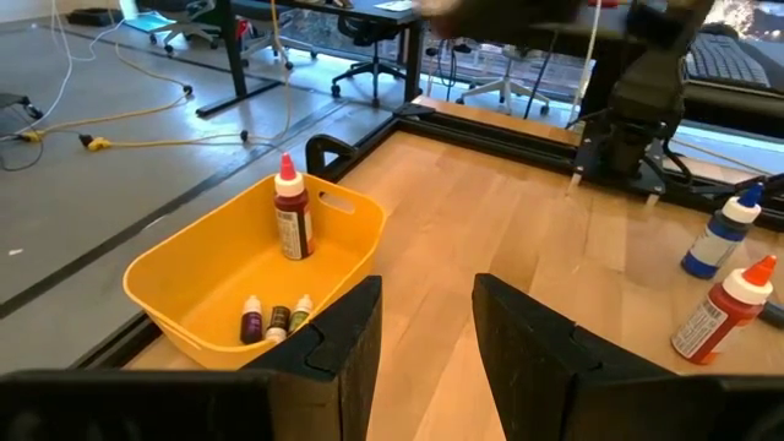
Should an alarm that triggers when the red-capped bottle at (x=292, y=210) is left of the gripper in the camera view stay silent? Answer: no
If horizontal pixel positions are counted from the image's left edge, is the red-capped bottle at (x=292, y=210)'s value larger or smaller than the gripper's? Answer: smaller
